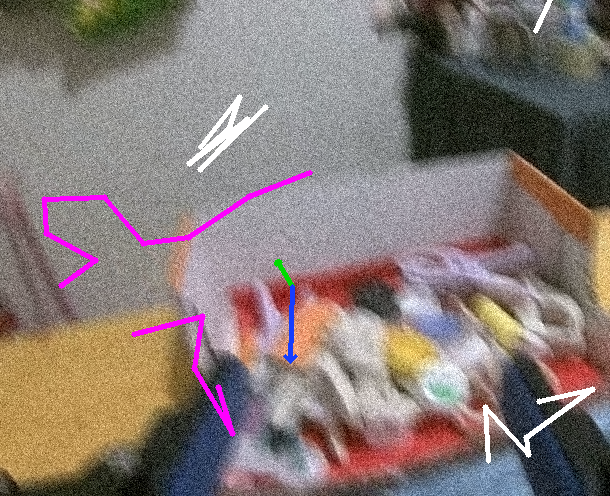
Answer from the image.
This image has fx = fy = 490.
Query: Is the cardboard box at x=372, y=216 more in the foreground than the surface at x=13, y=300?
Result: Yes
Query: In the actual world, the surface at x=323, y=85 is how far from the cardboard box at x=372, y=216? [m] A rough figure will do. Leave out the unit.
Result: 0.93
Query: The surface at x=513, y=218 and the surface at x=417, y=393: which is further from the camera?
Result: surface at x=513, y=218
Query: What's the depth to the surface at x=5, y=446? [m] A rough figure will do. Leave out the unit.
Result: 0.35
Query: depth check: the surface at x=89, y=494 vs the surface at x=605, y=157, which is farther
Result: surface at x=605, y=157
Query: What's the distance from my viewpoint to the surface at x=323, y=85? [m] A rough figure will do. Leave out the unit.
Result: 1.24
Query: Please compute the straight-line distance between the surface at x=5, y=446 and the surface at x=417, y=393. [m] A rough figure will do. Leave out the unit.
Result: 0.35
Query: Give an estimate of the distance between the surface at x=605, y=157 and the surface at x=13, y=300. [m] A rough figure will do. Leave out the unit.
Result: 1.63
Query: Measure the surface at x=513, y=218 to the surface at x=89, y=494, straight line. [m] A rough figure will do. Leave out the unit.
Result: 0.42
